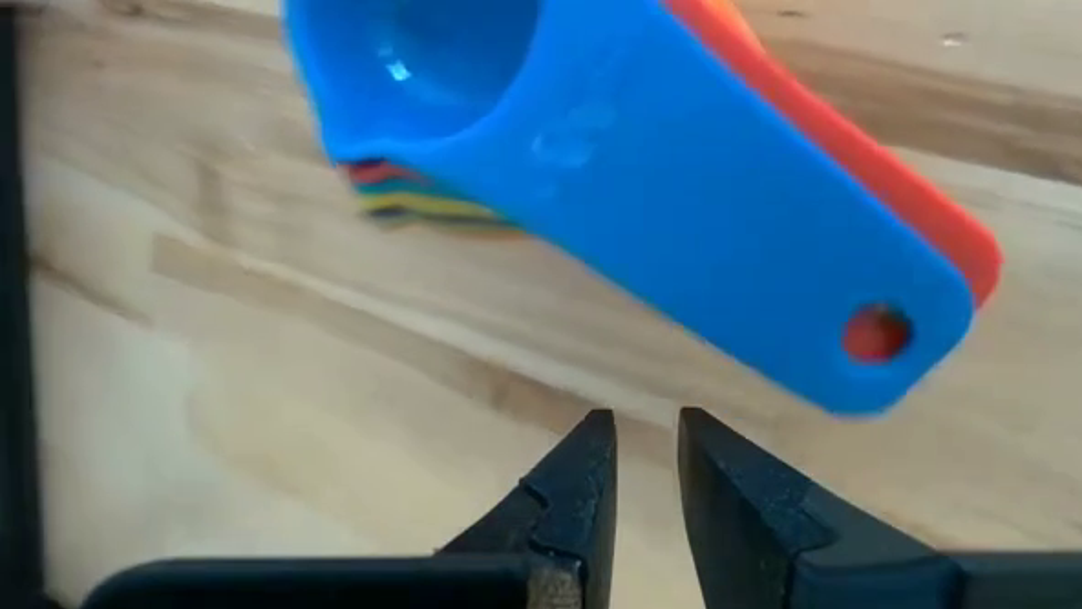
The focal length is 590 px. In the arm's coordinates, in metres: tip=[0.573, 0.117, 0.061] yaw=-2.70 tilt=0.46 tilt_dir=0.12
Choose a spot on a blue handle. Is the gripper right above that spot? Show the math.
Blue handle: at (591, 127)
Going straight down, the gripper lands at: (727, 355)
Offset right in the image: about -0.005 m
Offset up in the image: about 0.052 m
Image right, in the arm's axes = (cos(yaw), sin(yaw)) = (cos(-2.70), sin(-2.70)) = (-0.904, -0.427)
Image up, in the arm's axes = (-sin(yaw), cos(yaw)) = (0.427, -0.904)
Move = offset right * image right + offset up * image up = -0.005 * (-0.904, -0.427) + 0.052 * (0.427, -0.904) = (0.027, -0.045) m
New position = tip + move = (0.573, 0.117) + (0.027, -0.045) = (0.600, 0.072) m
Length of the move = sqrt(0.027^2 + (-0.045)^2) = 0.052 m
Lined up (within 0.02 m)? 0.052 >= 0.02, so no
